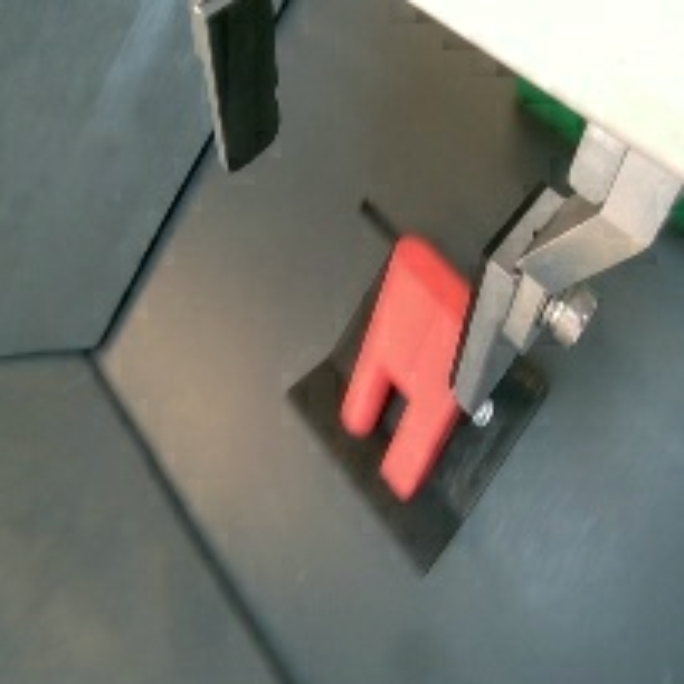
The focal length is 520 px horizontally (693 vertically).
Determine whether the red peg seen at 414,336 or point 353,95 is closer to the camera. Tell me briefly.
The red peg seen at 414,336.
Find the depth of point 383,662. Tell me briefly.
The camera is 339 millimetres from point 383,662.
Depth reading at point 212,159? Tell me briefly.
Looks like 422 millimetres.
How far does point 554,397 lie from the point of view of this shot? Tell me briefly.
Roughly 315 millimetres from the viewpoint.
